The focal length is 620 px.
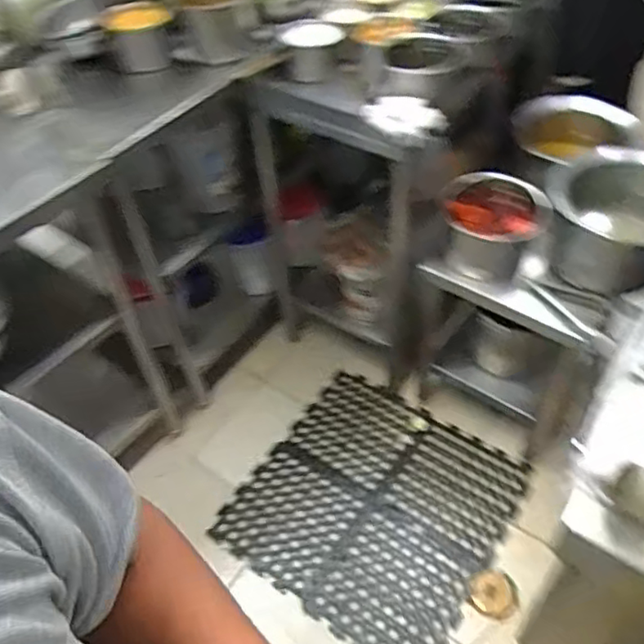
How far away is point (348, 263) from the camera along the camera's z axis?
1.46 m

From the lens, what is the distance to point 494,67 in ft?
3.73

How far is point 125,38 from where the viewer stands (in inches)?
51.60

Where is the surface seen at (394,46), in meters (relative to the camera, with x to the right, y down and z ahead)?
(0.144, -0.551, 1.235)

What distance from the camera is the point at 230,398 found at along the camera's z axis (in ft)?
5.63

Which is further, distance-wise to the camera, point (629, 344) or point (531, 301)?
point (531, 301)

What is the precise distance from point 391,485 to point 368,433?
0.15 meters

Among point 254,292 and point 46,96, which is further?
point 254,292

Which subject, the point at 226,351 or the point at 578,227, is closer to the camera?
the point at 578,227

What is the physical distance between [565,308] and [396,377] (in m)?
0.58

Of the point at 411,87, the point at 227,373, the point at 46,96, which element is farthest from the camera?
the point at 227,373

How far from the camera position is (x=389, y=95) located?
1.18m

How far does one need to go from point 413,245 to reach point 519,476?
628 mm

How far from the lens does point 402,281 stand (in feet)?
4.88

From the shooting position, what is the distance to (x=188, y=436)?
1.66 m

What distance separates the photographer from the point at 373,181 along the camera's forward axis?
1998 millimetres

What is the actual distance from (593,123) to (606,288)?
17.44 inches

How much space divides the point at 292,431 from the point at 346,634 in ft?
1.72

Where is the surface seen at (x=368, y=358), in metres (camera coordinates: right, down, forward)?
(0.129, 0.101, 1.724)

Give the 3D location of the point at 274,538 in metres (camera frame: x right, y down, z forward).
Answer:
(-0.113, 0.512, 1.461)

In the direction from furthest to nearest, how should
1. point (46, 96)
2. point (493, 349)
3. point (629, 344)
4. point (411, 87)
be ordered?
point (493, 349) > point (46, 96) > point (411, 87) > point (629, 344)

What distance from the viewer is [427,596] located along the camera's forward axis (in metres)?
1.35

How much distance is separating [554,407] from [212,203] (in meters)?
0.97
